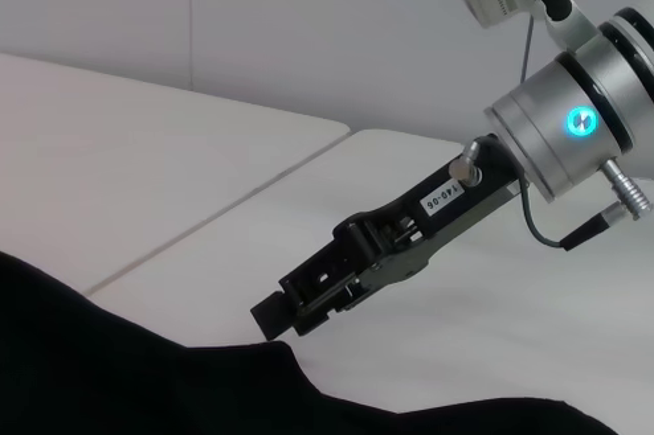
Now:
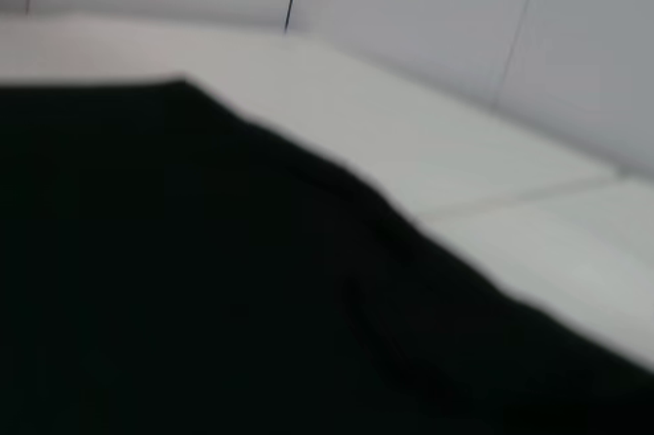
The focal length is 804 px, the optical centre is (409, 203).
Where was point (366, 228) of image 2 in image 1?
[18, 340]
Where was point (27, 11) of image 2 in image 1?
out of view
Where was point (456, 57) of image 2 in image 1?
[127, 39]
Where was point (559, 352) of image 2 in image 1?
out of view
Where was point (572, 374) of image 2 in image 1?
out of view
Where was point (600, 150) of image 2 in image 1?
[323, 109]
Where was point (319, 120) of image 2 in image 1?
out of view
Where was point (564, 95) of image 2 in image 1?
[266, 57]
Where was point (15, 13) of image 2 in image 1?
out of view
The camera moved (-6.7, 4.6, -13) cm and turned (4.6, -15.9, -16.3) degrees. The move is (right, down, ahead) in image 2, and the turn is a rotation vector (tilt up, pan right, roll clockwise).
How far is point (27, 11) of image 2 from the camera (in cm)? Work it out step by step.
Match in image 1: out of view, so can't triangulate
Estimated depth ~ 93.0 cm
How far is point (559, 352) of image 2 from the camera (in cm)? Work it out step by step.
Match in image 1: out of view, so can't triangulate
Estimated depth ~ 48.1 cm
